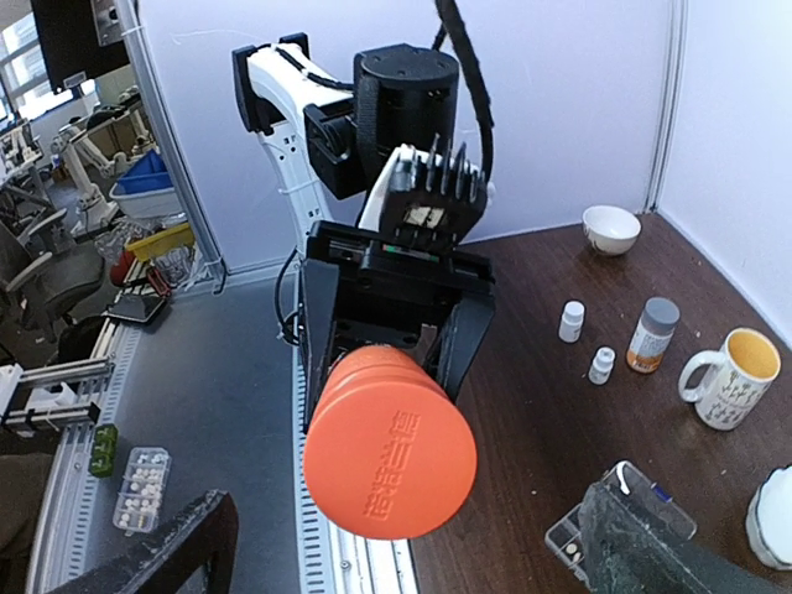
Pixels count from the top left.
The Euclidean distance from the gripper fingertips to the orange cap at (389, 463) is 0.023 meters.
